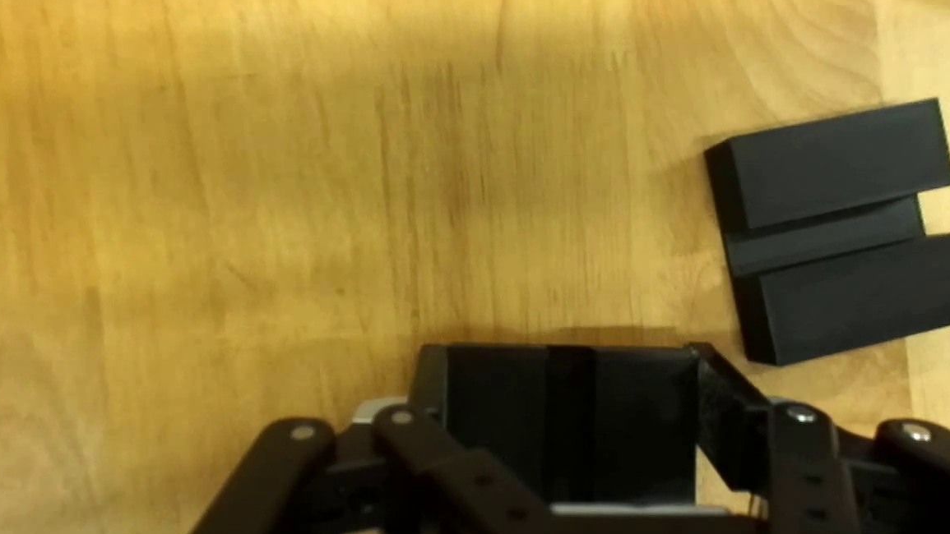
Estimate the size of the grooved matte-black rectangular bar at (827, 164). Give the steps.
Actual size ≈ 6.9 cm
Endpoints: (713, 189), (946, 140)
Size in pixels = √((946 − 713)² + (189 − 140)²) = 238 px
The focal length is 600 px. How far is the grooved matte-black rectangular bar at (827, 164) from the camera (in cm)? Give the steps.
Distance = focal length × actual size / size in pixels = 600 × 6.9 / 238 = 17.4 cm
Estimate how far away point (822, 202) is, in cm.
17.1
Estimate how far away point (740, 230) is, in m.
0.17
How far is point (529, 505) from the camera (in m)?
0.09
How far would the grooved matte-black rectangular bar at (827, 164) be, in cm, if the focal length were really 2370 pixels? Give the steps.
Distance = focal length × actual size / size in pixels = 2370 × 6.9 / 238 = 68.7 cm
